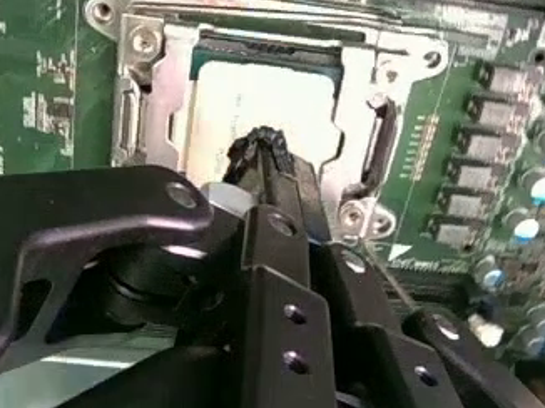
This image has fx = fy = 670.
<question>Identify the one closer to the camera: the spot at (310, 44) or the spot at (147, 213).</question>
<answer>The spot at (147, 213)</answer>
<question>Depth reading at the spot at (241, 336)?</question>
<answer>8.8 centimeters</answer>
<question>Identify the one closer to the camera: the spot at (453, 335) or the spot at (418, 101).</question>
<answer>The spot at (453, 335)</answer>
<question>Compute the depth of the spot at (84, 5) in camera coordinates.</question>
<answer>17.9 centimeters</answer>
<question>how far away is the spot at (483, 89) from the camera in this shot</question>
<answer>20.3 centimeters</answer>
